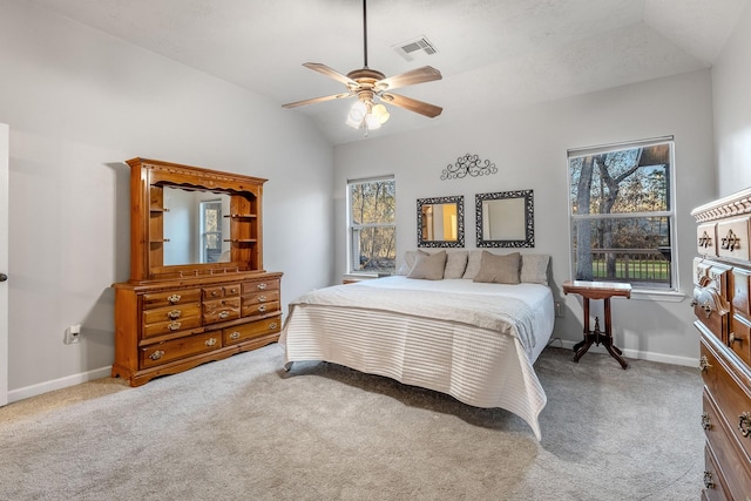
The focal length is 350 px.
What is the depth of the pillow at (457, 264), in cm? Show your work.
Opposite edges: (455, 250), (455, 279)
Physical span ≈ 34.9 cm
Span in pixels = 279 − 250 = 29 px
Depth = focal length × physical span ÷ span in pixels = 350 × 34.9 ÷ 29 = 421.2 cm
